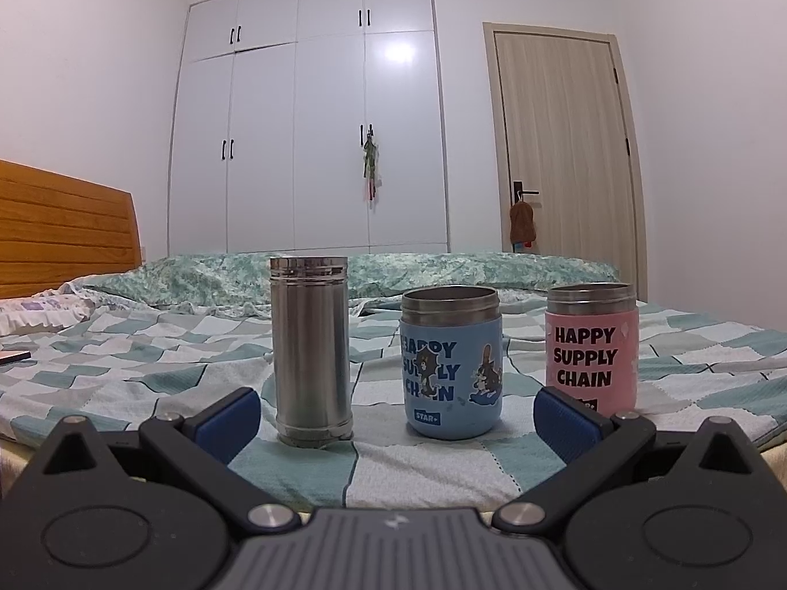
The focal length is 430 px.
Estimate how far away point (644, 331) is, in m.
0.606
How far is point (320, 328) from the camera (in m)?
0.312
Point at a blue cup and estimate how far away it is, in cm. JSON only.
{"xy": [451, 364], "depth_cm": 30.4}
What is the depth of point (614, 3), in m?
2.187
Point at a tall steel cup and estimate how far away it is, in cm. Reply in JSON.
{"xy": [312, 350], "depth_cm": 31.0}
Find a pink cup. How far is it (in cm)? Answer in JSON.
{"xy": [592, 347], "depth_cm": 29.8}
